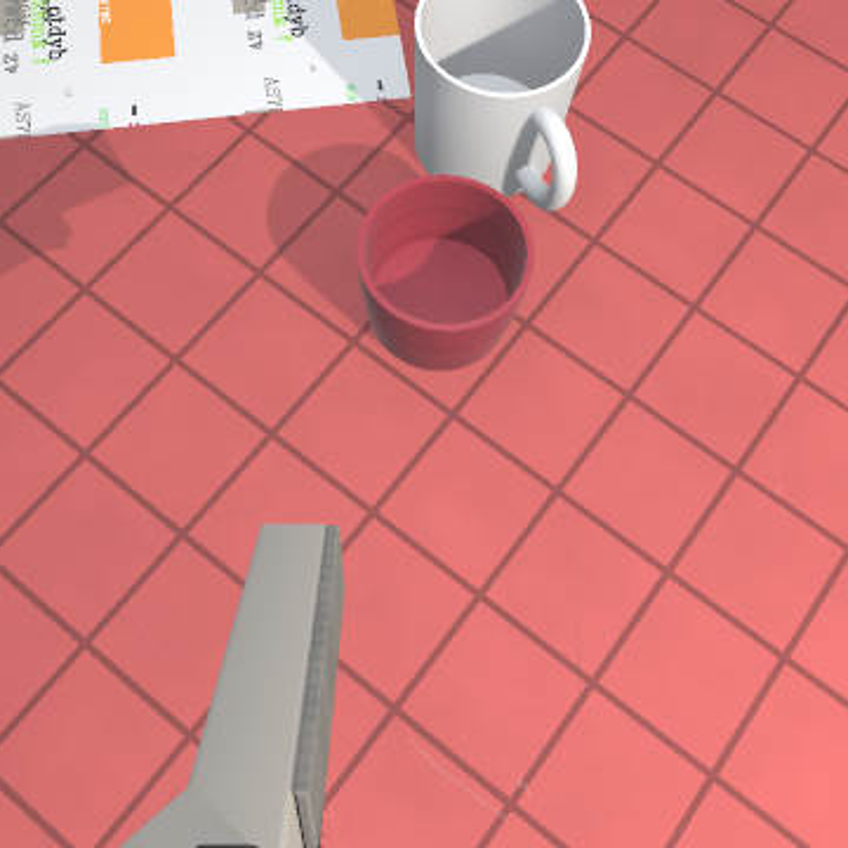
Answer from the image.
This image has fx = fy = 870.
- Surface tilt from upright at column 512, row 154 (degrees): 1
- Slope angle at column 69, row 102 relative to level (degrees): 0
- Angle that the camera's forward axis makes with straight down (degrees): 20
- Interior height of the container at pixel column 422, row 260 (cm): 4.0
